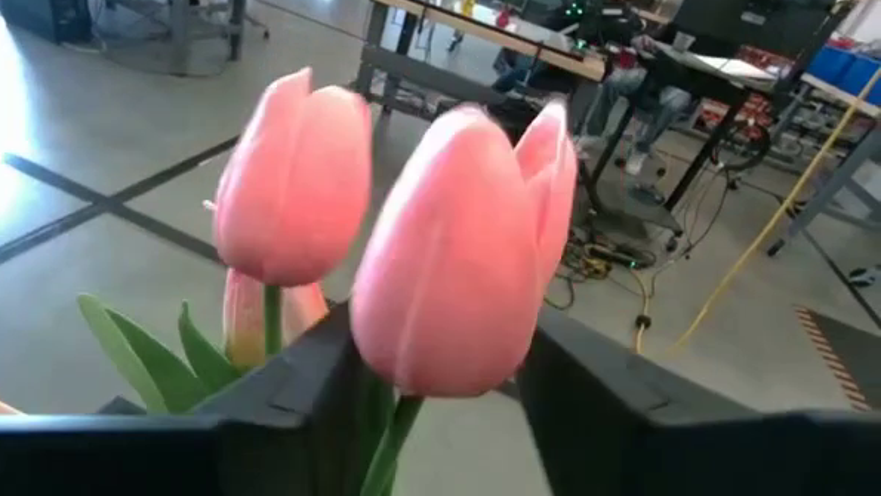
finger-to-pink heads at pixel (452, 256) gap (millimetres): 44
